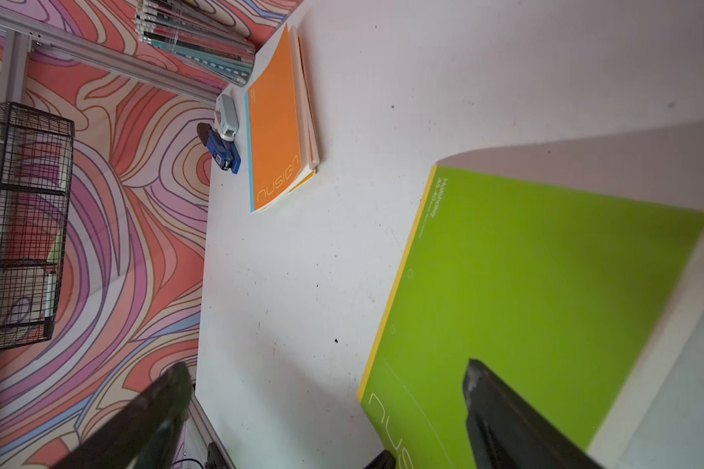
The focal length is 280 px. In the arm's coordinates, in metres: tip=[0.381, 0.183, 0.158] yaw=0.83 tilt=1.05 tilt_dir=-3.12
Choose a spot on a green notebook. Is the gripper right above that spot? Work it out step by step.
Green notebook: pixel (539, 272)
Spot straight below the gripper: (496, 334)
Gap right in the picture ≈ 0.028 m
Gap up in the picture ≈ 0.036 m
Picture right, in the arm's axes = (cos(yaw), sin(yaw)) = (cos(0.83), sin(0.83)) = (0.675, 0.738)
Picture up, in the arm's axes = (-sin(yaw), cos(yaw)) = (-0.738, 0.675)
Move = gap right × picture right + gap up × picture up = 0.028 × (0.675, 0.738) + 0.036 × (-0.738, 0.675) = (-0.008, 0.045) m
Target = tip + move = (0.381, 0.183) + (-0.008, 0.045) = (0.373, 0.228) m
Length of the move = √((-0.008)² + 0.045²) = 0.046 m
Lined up (within 0.02 m)? 0.046 ≥ 0.02, so no
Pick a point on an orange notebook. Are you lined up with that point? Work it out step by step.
Orange notebook: pixel (282, 148)
Spot straight below the gripper: (496, 334)
Gap right in the picture ≈ -0.245 m
Gap up in the picture ≈ 0.199 m
Picture right, in the arm's axes = (cos(yaw), sin(yaw)) = (cos(0.83), sin(0.83)) = (0.675, 0.738)
Picture up, in the arm's axes = (-sin(yaw), cos(yaw)) = (-0.738, 0.675)
Move = gap right × picture right + gap up × picture up = -0.245 × (0.675, 0.738) + 0.199 × (-0.738, 0.675) = (-0.312, -0.046) m
Target = tip + move = (0.381, 0.183) + (-0.312, -0.046) = (0.069, 0.137) m
Length of the move = √((-0.312)² + (-0.046)²) = 0.315 m
Lined up (within 0.02 m)? 0.315 ≥ 0.02, so no
